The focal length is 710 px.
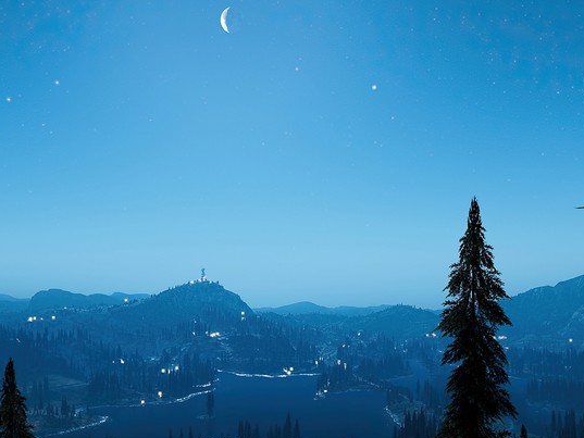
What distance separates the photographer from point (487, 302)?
77.5ft

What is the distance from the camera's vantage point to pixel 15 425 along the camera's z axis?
78.8 feet

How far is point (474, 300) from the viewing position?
78.8ft

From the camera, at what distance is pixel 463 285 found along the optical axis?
24082 millimetres

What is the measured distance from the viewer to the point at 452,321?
23.8m

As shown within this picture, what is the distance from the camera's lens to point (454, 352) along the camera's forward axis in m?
23.8
